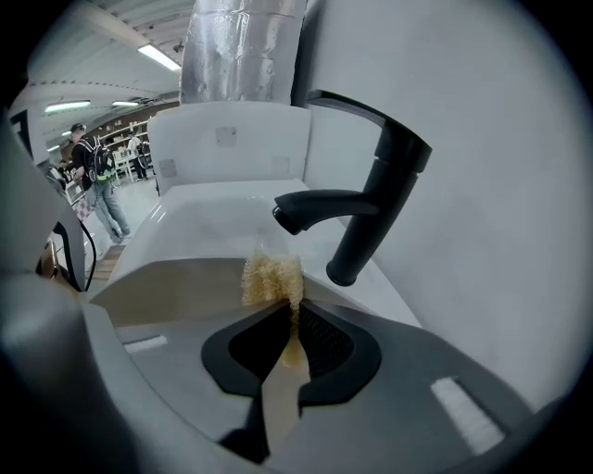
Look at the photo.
### So how far away from us is the spot at 176,240 in this picture (centimetres)? Round it. Return JSON.
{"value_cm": 24}

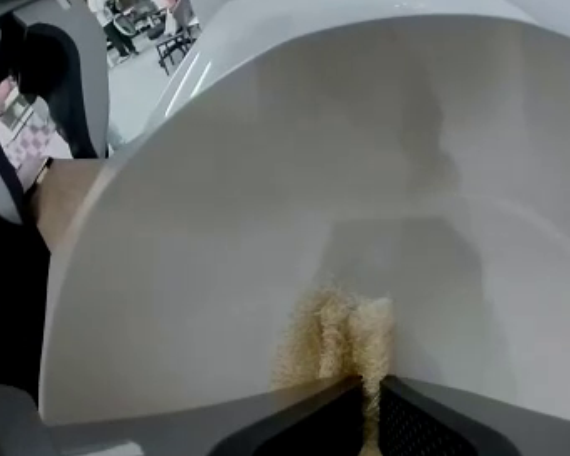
### So how far away from us is the spot at 503,266 in this picture (centimetres)? Round it. Return JSON.
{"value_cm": 10}

